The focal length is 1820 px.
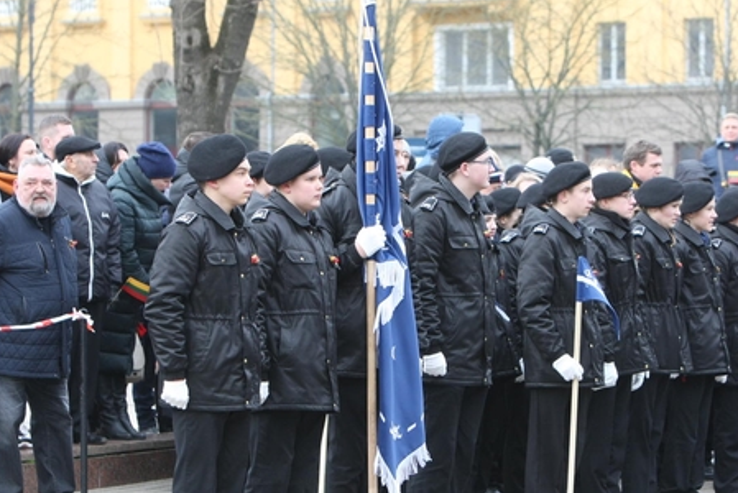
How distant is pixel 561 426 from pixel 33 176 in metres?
3.60

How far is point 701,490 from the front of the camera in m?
13.6

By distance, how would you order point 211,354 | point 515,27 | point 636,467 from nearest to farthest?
1. point 211,354
2. point 636,467
3. point 515,27

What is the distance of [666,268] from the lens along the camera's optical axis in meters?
11.8

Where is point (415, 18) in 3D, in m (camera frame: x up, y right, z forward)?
(6.24, 1.26, 50.08)

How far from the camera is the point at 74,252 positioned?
12.0 m

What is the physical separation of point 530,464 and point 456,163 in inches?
74.5

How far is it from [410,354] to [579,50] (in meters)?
40.6

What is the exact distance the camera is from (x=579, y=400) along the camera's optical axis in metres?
10.9

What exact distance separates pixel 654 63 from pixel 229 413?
42.9m

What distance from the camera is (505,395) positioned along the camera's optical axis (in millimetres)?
12384

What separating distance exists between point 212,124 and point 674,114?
30490mm

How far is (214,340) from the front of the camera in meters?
8.85

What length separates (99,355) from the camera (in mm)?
13381

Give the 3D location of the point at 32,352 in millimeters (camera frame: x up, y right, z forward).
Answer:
(-659, -2092, 11395)

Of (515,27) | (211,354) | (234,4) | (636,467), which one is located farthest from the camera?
(515,27)

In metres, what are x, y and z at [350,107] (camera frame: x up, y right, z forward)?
(3.59, -0.47, 47.30)

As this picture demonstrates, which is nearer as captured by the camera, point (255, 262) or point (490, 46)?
point (255, 262)

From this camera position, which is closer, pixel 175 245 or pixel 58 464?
pixel 175 245

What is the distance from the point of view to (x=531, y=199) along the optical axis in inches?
458

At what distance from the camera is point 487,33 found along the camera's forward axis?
50.9 metres

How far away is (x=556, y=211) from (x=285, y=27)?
1453 inches

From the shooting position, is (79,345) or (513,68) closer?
(79,345)
